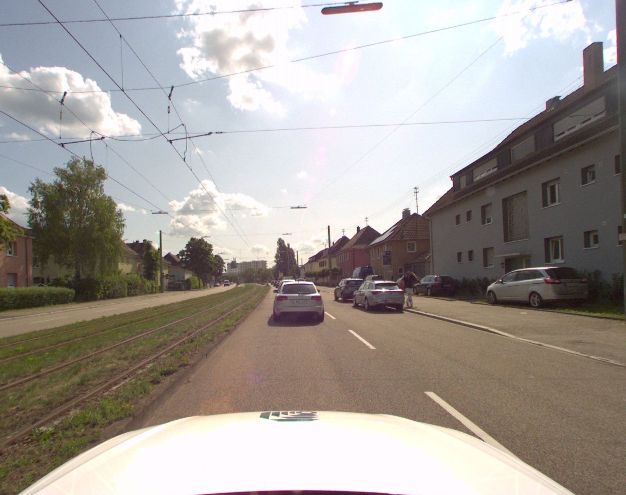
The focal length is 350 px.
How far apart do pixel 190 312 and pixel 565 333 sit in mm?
14008

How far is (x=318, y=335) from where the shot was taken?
9.39 m

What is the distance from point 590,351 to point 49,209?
42.5 m

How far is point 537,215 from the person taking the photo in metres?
19.3

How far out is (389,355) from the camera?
22.7 ft

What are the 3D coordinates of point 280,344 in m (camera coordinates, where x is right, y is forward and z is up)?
(-0.80, 8.04, -2.28)

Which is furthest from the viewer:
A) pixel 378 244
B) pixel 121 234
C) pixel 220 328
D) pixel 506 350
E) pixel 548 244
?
pixel 378 244

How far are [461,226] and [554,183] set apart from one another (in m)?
8.24

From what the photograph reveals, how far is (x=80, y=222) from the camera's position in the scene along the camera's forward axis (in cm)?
3606

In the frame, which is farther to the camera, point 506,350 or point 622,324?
point 622,324

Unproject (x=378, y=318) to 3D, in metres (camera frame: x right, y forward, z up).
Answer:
(2.48, 13.59, -2.74)

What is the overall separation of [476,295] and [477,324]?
1437 centimetres

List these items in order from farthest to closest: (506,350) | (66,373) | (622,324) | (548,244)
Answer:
(548,244)
(622,324)
(506,350)
(66,373)

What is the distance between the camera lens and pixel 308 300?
1166cm

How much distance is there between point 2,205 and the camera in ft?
63.8

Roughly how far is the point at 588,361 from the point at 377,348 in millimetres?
3654

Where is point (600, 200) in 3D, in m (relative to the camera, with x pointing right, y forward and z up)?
(11.80, 15.81, 1.81)

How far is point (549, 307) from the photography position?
14.9 m

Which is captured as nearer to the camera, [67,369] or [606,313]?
[67,369]

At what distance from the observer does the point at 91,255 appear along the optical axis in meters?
35.2

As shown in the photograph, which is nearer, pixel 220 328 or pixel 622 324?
pixel 220 328

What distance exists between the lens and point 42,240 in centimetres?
3365

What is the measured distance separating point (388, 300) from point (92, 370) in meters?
13.2
